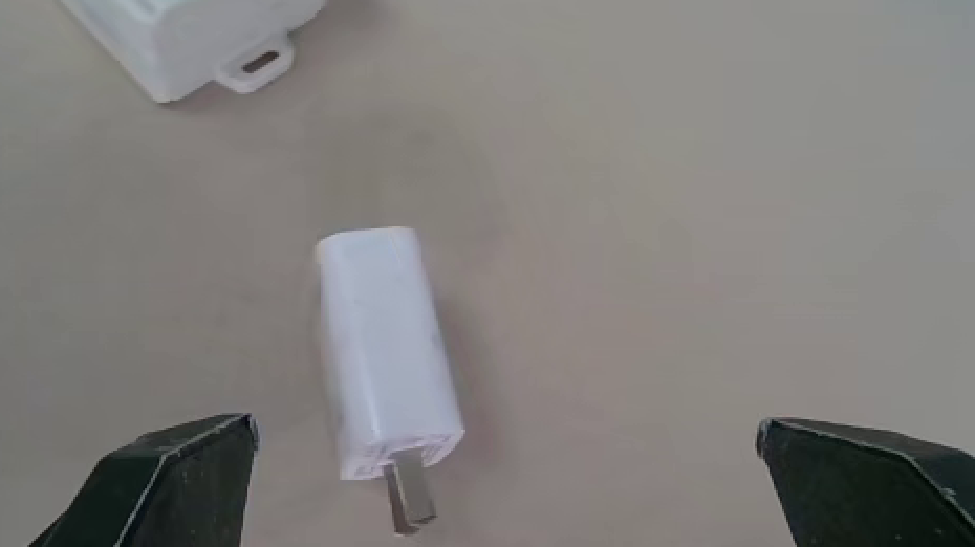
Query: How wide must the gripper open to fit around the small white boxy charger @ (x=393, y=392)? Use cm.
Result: Around 2.4 cm.
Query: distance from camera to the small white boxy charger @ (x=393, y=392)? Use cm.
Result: Around 16.4 cm.
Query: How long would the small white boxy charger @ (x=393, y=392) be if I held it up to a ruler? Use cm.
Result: Around 6.4 cm.
